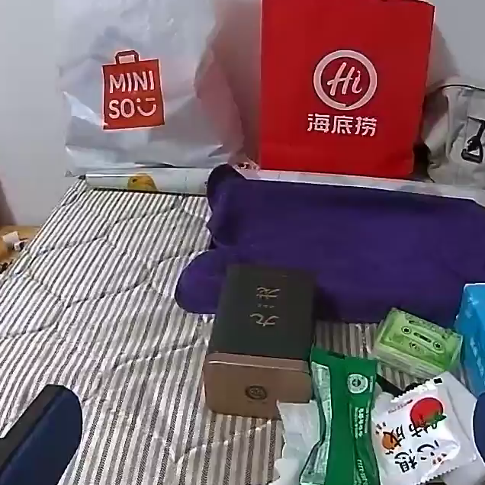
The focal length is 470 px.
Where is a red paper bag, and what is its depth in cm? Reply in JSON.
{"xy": [340, 83], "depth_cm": 59.6}
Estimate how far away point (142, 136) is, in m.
0.585
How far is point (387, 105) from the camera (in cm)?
61.0
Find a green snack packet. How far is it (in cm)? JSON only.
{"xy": [340, 449], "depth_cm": 28.1}
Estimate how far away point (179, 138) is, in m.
0.600
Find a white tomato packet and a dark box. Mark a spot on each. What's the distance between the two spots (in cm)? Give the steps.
White tomato packet: pixel (412, 430), depth ≈ 27.9 cm
Dark box: pixel (259, 335), depth ≈ 34.8 cm
Difference across the image ≈ 11.3 cm
Depth difference = 34.8 − 27.9 = 6.9 cm
Total distance = √(difference across the image² + depth difference²) = √(11.3² + 6.9²) = 13.2 cm
